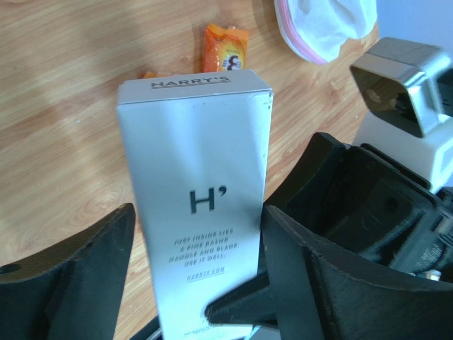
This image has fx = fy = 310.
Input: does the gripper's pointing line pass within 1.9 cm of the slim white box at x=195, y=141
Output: no
